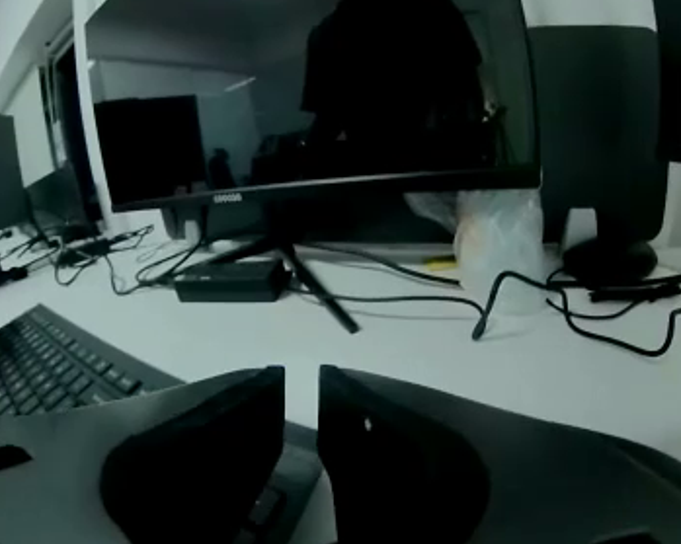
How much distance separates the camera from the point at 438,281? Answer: ~29.9 cm
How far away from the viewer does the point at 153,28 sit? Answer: ~25.3 cm
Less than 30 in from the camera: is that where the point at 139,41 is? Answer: Yes
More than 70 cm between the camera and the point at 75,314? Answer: No
